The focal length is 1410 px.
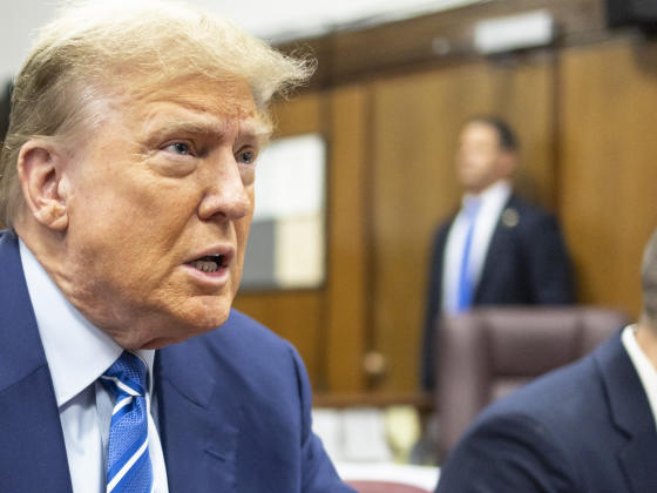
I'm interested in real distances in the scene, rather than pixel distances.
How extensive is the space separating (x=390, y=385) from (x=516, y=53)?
1.60 m

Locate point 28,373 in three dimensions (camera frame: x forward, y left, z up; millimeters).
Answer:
(1330, 288, -122)

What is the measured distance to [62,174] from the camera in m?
1.41

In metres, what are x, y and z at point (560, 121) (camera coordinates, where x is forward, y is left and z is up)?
(6.01, -0.96, 0.51)

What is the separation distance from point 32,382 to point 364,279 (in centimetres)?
536

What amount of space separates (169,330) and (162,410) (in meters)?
0.10

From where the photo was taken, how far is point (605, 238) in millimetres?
5831

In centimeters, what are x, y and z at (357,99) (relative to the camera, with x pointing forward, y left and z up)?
(675, -13, 69)

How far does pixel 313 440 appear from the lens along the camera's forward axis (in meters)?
1.61

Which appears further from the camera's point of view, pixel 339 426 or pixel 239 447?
pixel 339 426

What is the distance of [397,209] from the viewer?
6568 millimetres

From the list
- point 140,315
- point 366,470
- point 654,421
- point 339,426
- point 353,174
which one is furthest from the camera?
point 353,174

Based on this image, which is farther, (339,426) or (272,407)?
(339,426)

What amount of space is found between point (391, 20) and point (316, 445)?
5.13 meters

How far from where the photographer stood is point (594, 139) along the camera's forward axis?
587 centimetres

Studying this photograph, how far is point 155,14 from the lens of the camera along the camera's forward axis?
1392mm

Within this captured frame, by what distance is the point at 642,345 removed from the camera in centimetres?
221

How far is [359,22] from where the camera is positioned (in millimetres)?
6712

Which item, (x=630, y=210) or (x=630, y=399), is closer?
(x=630, y=399)

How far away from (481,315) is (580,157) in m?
1.30

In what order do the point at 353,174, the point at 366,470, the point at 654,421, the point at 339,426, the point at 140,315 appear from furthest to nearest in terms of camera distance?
the point at 353,174 > the point at 339,426 > the point at 366,470 > the point at 654,421 > the point at 140,315

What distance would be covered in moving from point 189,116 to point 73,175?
14 cm

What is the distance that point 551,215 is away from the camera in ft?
19.3
